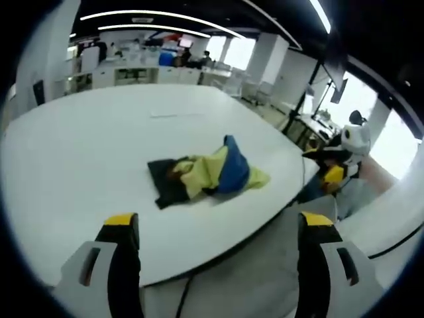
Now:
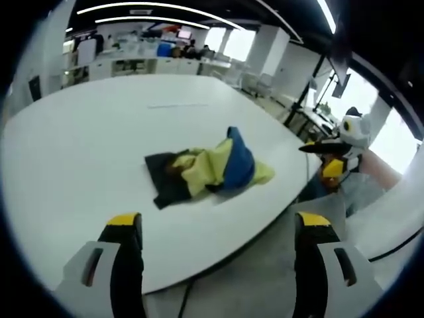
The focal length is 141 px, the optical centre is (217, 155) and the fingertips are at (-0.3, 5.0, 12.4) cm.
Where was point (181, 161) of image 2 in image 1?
[180, 167]
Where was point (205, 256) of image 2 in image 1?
[202, 252]
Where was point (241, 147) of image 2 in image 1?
[236, 154]
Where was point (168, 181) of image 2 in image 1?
[169, 184]
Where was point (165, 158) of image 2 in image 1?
[167, 164]
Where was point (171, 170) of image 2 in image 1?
[171, 175]
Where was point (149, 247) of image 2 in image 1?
[149, 243]
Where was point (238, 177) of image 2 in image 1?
[232, 181]
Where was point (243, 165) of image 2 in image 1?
[238, 170]
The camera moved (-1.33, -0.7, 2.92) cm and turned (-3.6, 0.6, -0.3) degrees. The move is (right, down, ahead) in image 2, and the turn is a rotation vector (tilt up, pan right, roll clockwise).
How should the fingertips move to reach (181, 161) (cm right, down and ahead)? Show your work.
Same point in image 1: (180, 167)
Lens distortion: small
Corrected for the turn = (180, 167) rotated by (3.6, -0.6, 0.3) degrees = (179, 158)
Parallax in y = 158 − 161 = -3 px, too small to triangulate
Estimated depth ≈ 31.1 cm
Right of the camera ≈ -8.3 cm
Down from the camera ≈ 1.5 cm
Offset = (right, down, depth) − fingertips = (-8.3, 1.5, 31.1) − (-0.3, 5.0, 12.4) = (-8.0, -3.5, 18.7) cm
Between the fingers? no
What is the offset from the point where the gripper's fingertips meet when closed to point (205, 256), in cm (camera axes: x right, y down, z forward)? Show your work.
Same point in image 1: (202, 252)
Lens distortion: large, but it mostly cancels out here
Corrected for the turn = (202, 252) rotated by (3.6, -0.6, 0.3) degrees = (201, 239)
Parallax in y = 239 − 256 = -17 px
Pixels from centre = 239 − 155 = 84 px
Depth = (focal length × move down − pixels from centre × move ahead) ÷ parallax = (141 × (-0.7) − 84 × 2.92) ÷ (-17) = (-98.7 − 245.28) ÷ (-17) = -343.98 ÷ (-17) = 20.2 cm
Right of the camera ≈ -2.2 cm
Down from the camera ≈ 18.0 cm
Offset = (right, down, depth) − fingertips = (-2.2, 18.0, 20.2) − (-0.3, 5.0, 12.4) = (-1.9, 13.0, 7.8) cm
Between the fingers? no
